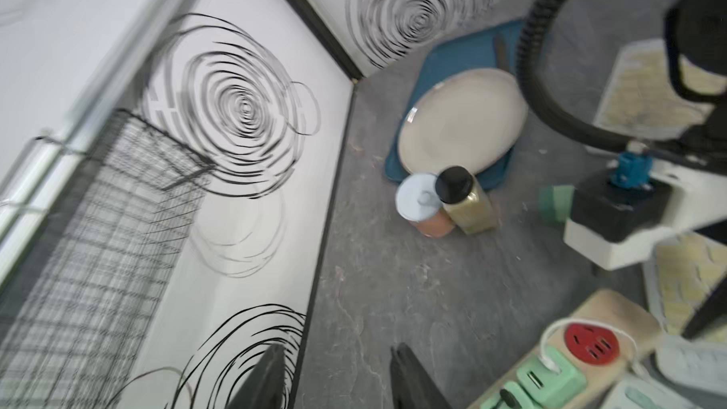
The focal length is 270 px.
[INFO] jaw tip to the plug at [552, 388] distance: 22 cm.
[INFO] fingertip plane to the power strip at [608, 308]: 12 cm.
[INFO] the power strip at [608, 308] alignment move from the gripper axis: Right by 25 cm / down by 11 cm.
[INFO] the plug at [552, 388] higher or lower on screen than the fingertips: Lower.
